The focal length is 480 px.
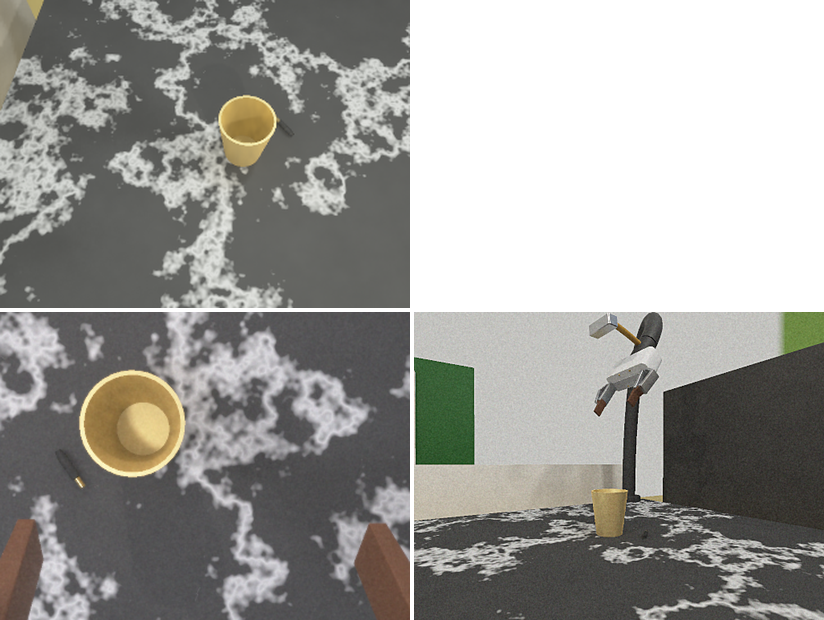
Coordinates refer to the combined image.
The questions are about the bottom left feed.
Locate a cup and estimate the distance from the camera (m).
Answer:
[131, 423], 0.411 m

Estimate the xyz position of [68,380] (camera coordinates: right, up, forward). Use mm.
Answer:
(-120, 75, 412)

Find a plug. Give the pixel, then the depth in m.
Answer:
[69, 467], 0.406 m

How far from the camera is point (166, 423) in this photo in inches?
16.24

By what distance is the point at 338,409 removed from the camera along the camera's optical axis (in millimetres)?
421

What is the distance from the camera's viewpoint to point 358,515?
0.42 meters

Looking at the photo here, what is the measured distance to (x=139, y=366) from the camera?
41.4 centimetres

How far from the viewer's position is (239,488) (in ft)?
1.38

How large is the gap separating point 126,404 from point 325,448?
17.4cm

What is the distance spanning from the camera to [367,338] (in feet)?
1.38

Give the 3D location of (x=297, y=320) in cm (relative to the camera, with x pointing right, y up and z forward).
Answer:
(7.7, 12.3, 41.8)

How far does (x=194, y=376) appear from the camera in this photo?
416 millimetres

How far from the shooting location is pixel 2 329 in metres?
0.41
